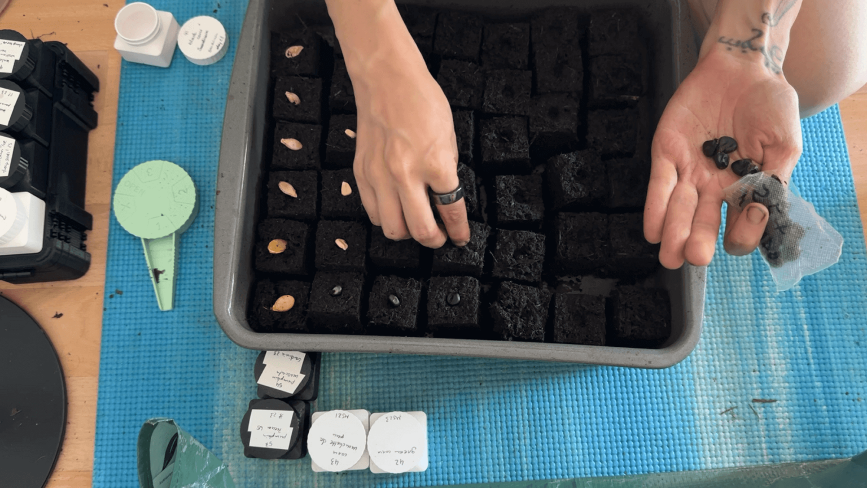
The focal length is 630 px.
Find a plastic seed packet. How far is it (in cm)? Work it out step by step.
Location: (787, 229)
Opposite edges: (745, 176), (819, 270)
Apparent size = √((819 - 745)² + (270 - 176)²) = 120 px
Actual size ≈ 8.5 cm
Depth = focal length × actual size / apparent size = 630 × 8.5 / 120 = 44.6 cm
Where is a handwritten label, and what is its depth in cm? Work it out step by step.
Location: (396, 442)
Opposite edges: (386, 471), (406, 413)
Apparent size = √((406 - 386)² + (471 - 413)²) = 61 px
Actual size ≈ 5.3 cm
Depth = focal length × actual size / apparent size = 630 × 5.3 / 61 = 54.7 cm
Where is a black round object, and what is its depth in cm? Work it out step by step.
Location: (274, 391)
Opposite edges: (257, 380), (310, 375)
Apparent size = √((310 - 257)² + (380 - 375)²) = 53 px
Actual size ≈ 4.7 cm
Depth = focal length × actual size / apparent size = 630 × 4.7 / 53 = 55.9 cm
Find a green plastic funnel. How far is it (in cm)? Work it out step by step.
Location: (158, 218)
Opposite edges: (153, 161), (166, 308)
Apparent size = √((166 - 153)² + (308 - 161)²) = 148 px
Actual size ≈ 14.0 cm
Depth = focal length × actual size / apparent size = 630 × 14.0 / 148 = 59.6 cm
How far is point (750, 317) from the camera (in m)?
0.583
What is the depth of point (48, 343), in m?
0.579
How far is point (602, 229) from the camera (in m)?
0.528
